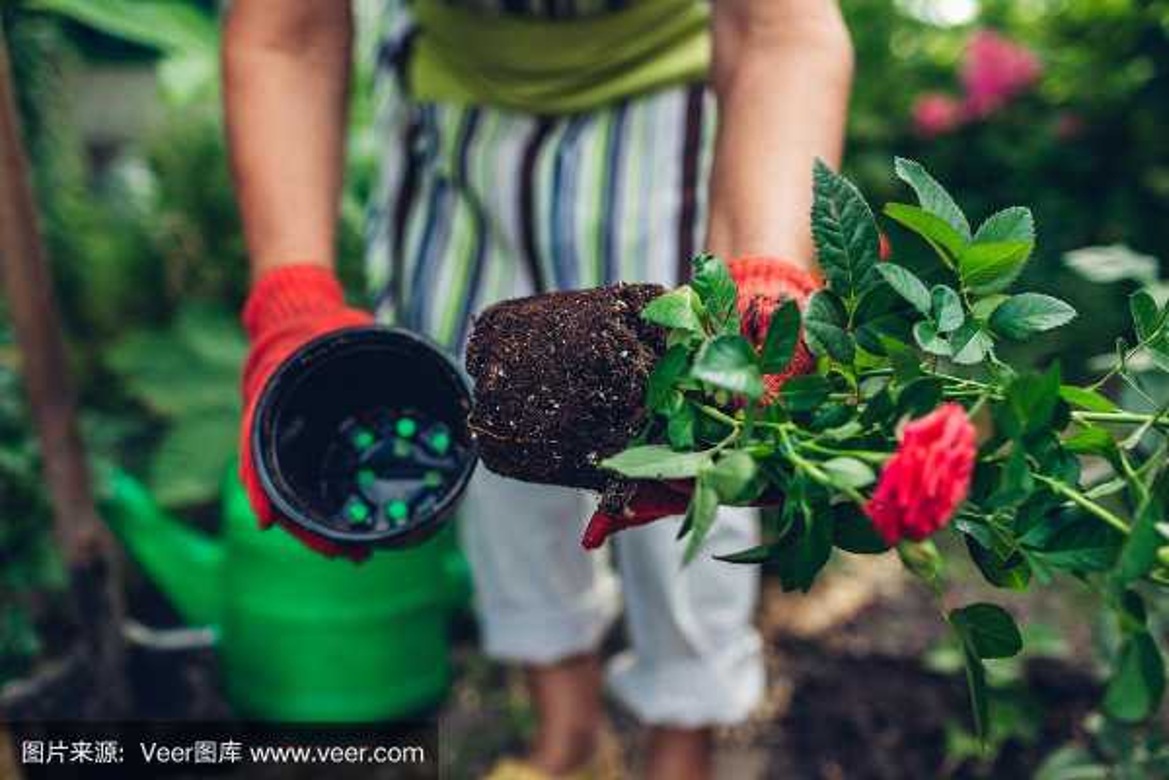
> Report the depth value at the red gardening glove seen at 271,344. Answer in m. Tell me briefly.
About 1.02 m.
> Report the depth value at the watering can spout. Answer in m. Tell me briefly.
About 1.37 m.
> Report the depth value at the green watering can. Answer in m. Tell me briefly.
About 1.32 m.
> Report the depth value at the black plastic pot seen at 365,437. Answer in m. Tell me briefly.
About 1.00 m.
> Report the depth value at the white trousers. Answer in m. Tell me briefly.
About 1.34 m.
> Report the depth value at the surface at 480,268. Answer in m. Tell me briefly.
About 1.22 m.
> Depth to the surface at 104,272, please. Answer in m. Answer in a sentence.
It's 1.68 m away.
